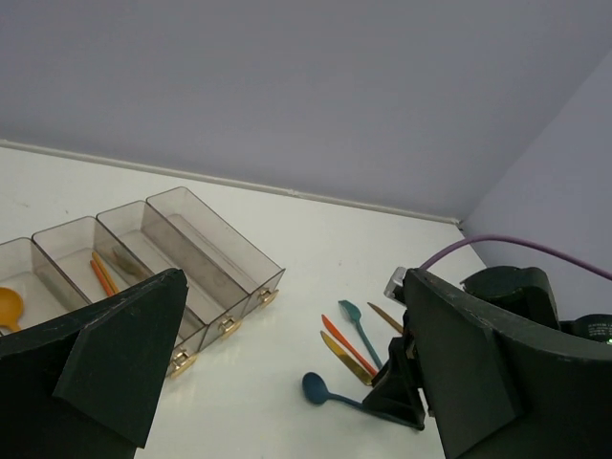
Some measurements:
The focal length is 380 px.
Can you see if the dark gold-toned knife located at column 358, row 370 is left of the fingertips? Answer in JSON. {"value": false}
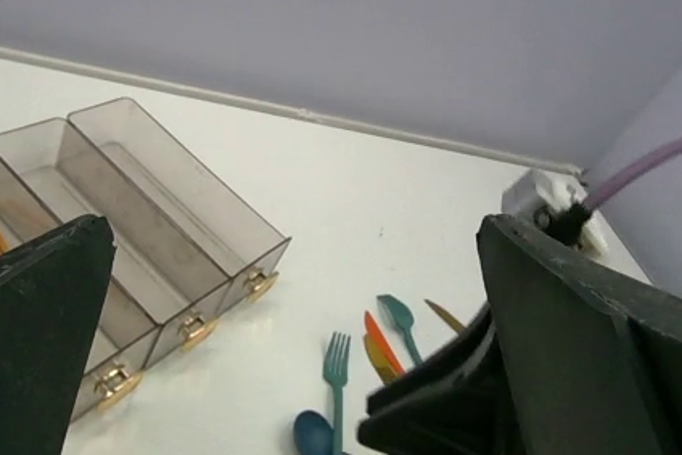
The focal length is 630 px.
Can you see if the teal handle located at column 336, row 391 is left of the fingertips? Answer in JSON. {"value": false}
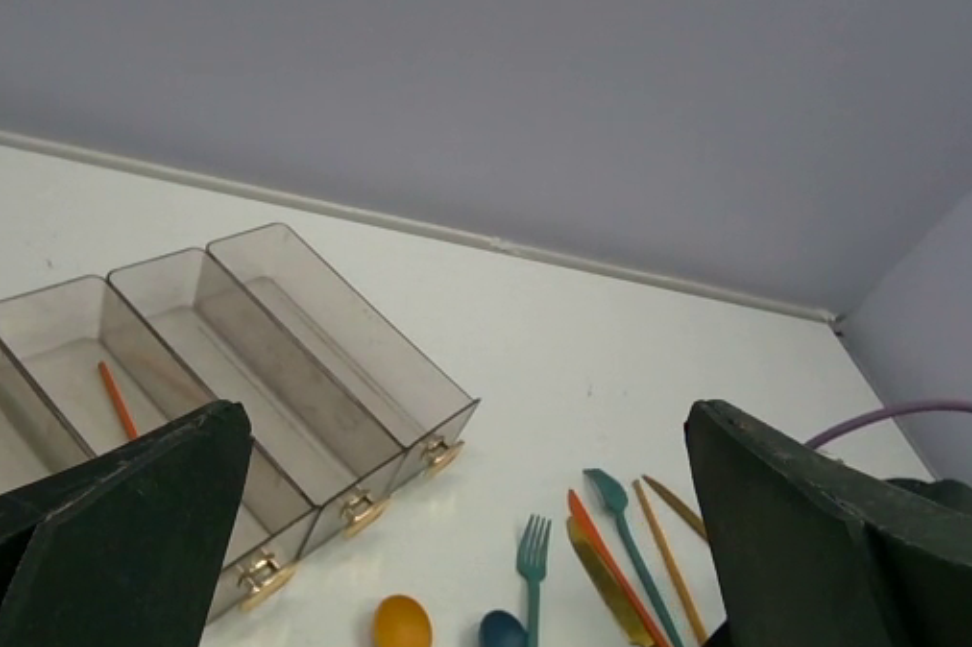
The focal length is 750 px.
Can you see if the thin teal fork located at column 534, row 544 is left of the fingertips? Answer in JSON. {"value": false}
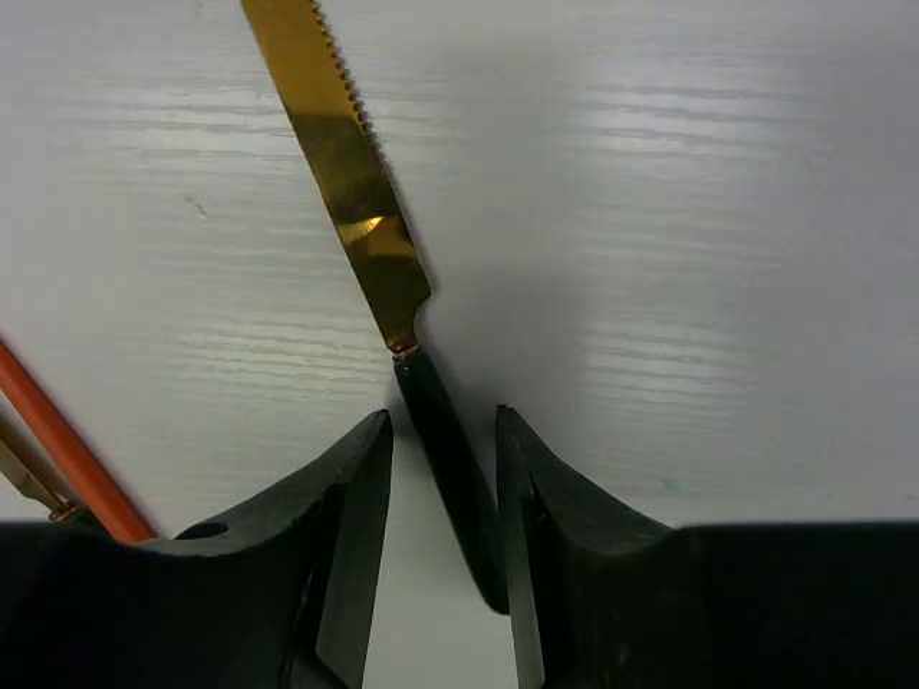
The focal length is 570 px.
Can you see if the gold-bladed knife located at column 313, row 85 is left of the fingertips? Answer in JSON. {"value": true}
